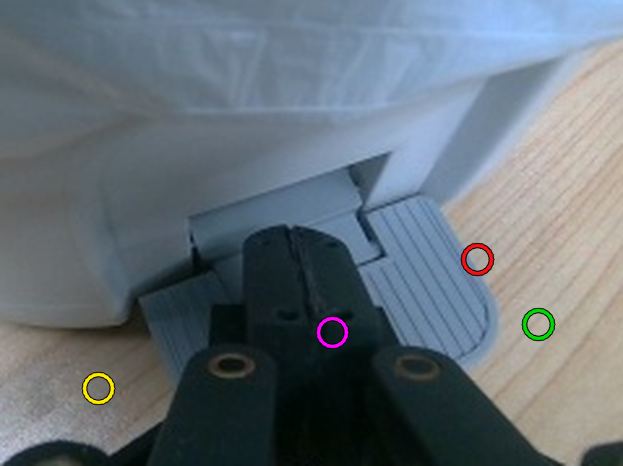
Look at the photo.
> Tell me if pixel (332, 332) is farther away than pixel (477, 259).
no
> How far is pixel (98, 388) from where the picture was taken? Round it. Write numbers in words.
eleven centimetres
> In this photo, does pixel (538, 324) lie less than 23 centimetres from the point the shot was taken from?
yes
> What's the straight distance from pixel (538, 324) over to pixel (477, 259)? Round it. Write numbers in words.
two centimetres
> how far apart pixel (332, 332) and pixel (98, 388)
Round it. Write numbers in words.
six centimetres
